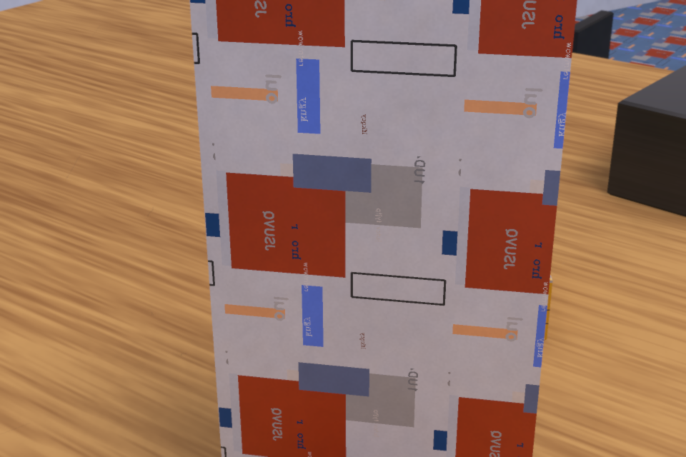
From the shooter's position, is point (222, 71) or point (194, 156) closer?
point (222, 71)

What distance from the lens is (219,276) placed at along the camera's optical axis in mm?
262

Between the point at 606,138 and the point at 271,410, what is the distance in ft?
1.252

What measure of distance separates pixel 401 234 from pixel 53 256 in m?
0.269

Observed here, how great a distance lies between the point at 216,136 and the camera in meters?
0.245

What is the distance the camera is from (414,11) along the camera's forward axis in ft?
0.733

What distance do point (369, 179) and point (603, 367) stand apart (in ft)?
0.611

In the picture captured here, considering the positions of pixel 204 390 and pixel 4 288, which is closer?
pixel 204 390

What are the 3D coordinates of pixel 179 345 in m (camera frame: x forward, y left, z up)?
(0.406, 0.064, -0.046)

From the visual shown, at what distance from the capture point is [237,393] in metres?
0.278

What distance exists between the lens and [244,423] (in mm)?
282

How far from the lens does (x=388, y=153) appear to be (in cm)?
23.9

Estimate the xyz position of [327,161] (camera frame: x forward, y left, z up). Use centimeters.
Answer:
(24.3, 0.4, 1.6)

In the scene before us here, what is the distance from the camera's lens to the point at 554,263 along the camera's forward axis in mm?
466

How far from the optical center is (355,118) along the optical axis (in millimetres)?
237

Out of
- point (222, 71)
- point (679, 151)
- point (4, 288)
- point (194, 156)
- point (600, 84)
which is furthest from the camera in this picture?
point (600, 84)

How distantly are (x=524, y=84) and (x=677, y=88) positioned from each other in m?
0.328

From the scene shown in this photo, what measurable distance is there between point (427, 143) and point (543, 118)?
0.087 ft

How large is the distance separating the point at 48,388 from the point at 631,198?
11.86 inches

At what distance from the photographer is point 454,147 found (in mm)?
236

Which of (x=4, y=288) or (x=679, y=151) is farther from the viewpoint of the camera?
(x=679, y=151)

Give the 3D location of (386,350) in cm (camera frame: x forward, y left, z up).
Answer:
(26.3, -1.1, -3.1)

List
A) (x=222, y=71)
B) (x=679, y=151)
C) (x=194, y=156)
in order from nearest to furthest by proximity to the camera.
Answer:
(x=222, y=71) → (x=679, y=151) → (x=194, y=156)
